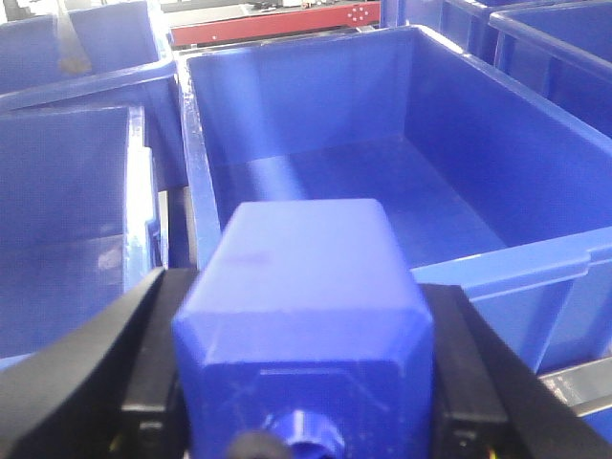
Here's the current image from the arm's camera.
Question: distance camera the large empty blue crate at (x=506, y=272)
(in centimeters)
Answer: ~29.2 cm

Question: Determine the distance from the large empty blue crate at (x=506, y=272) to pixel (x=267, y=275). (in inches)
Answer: ~9.8 in

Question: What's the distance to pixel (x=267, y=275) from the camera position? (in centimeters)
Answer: ~8.5 cm

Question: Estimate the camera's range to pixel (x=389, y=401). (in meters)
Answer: ~0.071 m

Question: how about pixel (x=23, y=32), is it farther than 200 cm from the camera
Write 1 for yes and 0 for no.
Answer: 0

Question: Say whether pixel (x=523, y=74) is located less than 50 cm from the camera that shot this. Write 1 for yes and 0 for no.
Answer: 0

